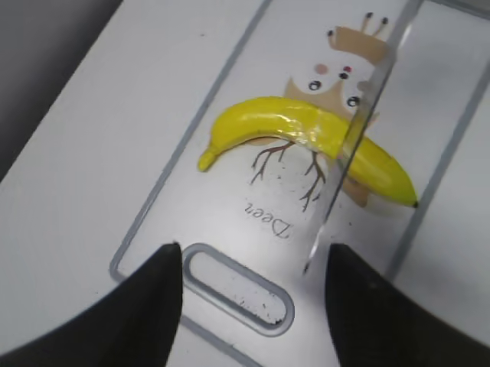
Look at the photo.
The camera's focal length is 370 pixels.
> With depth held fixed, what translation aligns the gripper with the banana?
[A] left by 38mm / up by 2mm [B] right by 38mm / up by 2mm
[B] right by 38mm / up by 2mm
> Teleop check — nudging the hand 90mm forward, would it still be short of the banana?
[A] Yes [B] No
[A] Yes
